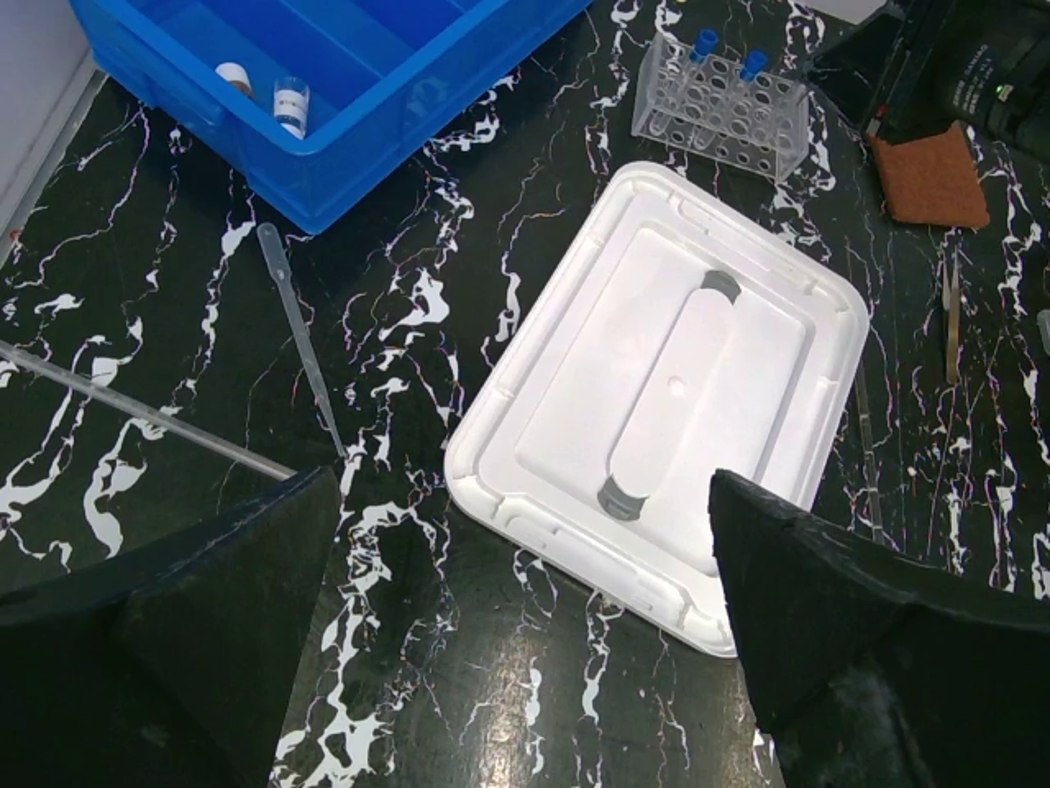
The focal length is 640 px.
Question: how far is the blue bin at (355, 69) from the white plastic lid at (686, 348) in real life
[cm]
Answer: 27.8 cm

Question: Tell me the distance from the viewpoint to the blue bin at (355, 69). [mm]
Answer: 392 mm

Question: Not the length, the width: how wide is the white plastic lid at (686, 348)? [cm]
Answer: 21.7 cm

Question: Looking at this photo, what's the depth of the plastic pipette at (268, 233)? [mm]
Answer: 395 mm

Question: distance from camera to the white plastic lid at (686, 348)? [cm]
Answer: 44.0 cm

